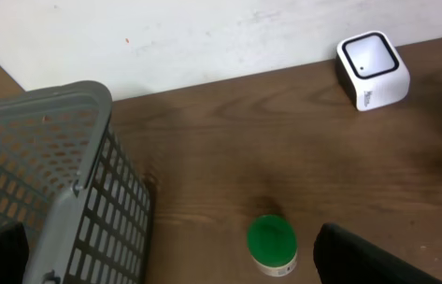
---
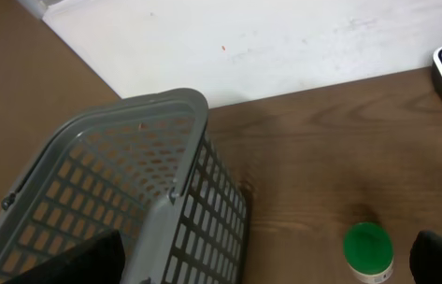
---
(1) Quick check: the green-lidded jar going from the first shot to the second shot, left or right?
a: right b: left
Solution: a
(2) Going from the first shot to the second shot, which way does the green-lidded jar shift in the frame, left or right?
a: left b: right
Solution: b
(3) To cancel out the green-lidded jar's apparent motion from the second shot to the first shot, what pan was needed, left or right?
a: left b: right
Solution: a
